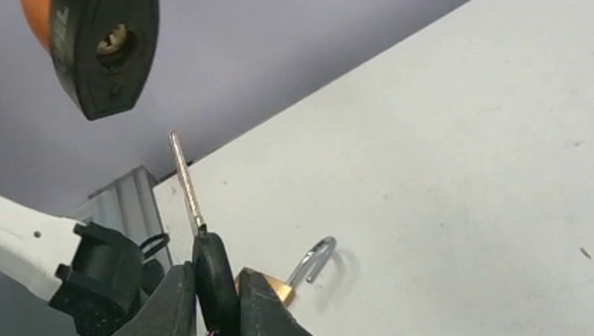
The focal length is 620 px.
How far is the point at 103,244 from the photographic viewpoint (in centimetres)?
55.1

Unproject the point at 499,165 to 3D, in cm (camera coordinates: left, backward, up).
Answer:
(-19.4, -62.6, 0.1)

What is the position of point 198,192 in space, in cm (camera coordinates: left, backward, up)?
(12.5, -77.5, -3.2)

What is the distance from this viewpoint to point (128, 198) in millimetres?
816

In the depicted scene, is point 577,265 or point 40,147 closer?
point 577,265

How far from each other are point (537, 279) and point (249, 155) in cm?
38.2

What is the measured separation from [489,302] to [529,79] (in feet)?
0.904

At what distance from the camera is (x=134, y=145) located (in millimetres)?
828

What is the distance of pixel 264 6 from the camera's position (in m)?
0.781

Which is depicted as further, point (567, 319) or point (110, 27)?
point (567, 319)

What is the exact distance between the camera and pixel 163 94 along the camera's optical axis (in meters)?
0.801

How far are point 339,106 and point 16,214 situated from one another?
415 millimetres

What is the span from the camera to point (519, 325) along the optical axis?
0.507 meters

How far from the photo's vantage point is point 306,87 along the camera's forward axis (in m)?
0.870

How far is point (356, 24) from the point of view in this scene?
2.770 feet

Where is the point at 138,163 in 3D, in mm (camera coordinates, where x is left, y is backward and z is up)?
(221, -847, 7)

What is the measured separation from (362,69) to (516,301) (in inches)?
15.43

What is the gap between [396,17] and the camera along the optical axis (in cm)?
85.8

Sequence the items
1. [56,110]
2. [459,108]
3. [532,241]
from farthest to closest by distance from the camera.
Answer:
[56,110]
[459,108]
[532,241]

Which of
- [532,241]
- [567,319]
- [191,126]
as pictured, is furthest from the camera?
[191,126]

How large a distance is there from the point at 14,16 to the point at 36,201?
0.265 m

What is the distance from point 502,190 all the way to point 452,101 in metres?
0.145

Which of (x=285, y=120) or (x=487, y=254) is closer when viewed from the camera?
(x=487, y=254)
